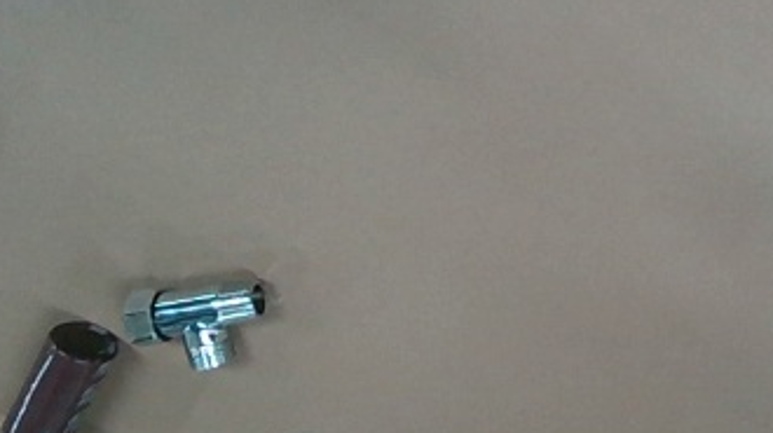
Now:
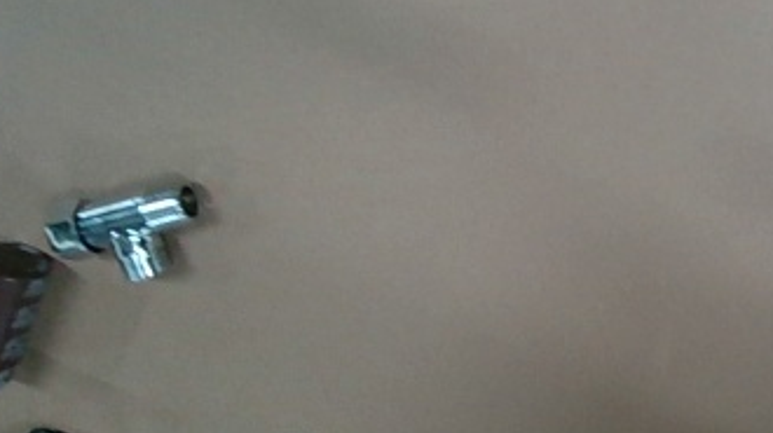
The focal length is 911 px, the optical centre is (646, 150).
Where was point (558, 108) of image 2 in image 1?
[610, 239]
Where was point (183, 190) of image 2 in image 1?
[255, 289]
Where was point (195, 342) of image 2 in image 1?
[246, 427]
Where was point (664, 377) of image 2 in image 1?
out of view
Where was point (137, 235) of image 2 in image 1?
[207, 329]
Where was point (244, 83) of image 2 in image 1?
[321, 193]
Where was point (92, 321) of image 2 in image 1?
[150, 401]
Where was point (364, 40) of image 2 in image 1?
[437, 164]
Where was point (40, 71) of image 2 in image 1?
[129, 167]
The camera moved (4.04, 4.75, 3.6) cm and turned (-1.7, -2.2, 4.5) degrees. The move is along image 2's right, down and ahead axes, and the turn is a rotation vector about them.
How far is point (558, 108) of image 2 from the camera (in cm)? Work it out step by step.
Match in image 1: (610, 239)
Lens distortion: small
Without the rotation = (610, 239) rotated by (1.7, 2.2, -4.5) degrees = (651, 213)
Disparity in y = 213 - 108 = 105 px
Pixels from centre = 213 - 150 = 63 px
Depth = (focal length * move down - pixels from centre * move ahead) / disparity = (911 * 4.75 - 63 * 3.6) / 105 = (4327.25 - 226.8) / 105 = 4100.45 / 105 = 39.1 cm
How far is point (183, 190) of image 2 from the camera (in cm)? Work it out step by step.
Match in image 1: (255, 289)
Lens distortion: small
Without the rotation = (255, 289) rotated by (1.7, 2.2, -4.5) degrees = (308, 288)
Disparity in x = 308 - 183 = 125 px
Pixels from centre = 308 - 646 = -338 px
Depth = (focal length * move right - pixels from centre * move ahead) / disparity = (911 * 4.04 - (-338) * 3.6) / 125 = (3680.44 - (-1216.8)) / 125 = 4897.24 / 125 = 39.2 cm
